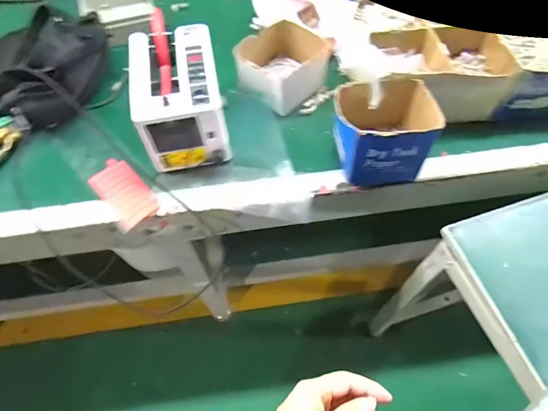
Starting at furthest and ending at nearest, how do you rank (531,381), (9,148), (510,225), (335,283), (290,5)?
(335,283)
(290,5)
(9,148)
(510,225)
(531,381)

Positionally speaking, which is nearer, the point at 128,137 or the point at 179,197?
the point at 179,197

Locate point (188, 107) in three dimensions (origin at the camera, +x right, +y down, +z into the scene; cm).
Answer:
(-13.4, -15.4, 56.4)

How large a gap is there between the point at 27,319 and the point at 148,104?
101.0 cm

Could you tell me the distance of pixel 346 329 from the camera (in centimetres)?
126.5

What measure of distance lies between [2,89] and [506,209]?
0.939m

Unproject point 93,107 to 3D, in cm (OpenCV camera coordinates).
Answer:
(-36.5, -20.0, 72.8)

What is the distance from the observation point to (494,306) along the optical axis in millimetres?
535

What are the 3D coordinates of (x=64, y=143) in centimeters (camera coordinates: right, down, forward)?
(-39.9, -11.8, 68.3)

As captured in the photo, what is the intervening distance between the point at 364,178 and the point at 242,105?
28.3 cm

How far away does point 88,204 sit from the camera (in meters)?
0.623

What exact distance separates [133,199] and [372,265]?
92.8 cm

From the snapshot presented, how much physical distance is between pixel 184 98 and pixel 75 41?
354mm

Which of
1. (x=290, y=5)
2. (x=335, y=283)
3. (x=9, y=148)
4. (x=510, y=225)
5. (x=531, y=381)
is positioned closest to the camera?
(x=531, y=381)

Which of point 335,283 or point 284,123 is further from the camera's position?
point 335,283

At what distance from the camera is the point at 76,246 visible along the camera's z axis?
64.3cm

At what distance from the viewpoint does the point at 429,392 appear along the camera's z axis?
1100 millimetres

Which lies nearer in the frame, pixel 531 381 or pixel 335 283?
pixel 531 381

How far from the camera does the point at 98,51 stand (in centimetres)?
76.1

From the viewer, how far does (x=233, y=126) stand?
714 mm

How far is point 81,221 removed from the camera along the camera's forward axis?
0.613 metres

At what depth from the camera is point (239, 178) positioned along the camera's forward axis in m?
0.658

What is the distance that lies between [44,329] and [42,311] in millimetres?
61
